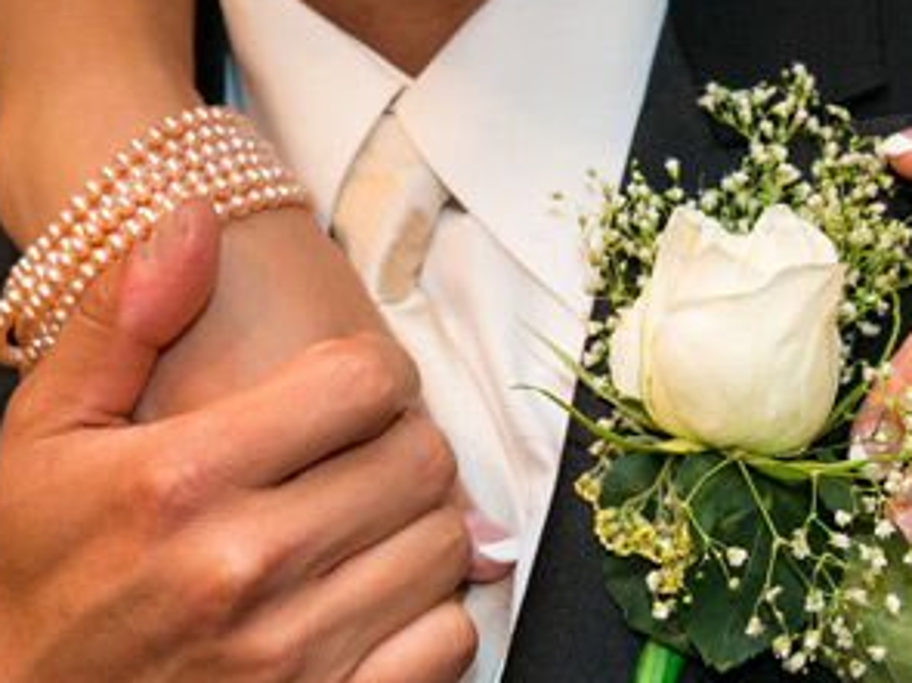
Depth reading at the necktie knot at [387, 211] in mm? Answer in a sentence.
Its depth is about 545 mm.
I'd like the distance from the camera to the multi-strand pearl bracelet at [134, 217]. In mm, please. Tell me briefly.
Maybe 496 mm.
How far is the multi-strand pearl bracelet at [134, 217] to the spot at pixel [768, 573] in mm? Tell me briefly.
Looks like 140 mm.
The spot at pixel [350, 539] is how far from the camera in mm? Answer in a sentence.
Its depth is about 491 mm.
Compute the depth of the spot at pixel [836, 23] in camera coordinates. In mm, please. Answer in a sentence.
That's 532 mm.
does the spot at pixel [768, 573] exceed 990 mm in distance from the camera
no
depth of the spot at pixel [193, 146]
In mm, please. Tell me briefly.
Depth: 505 mm.
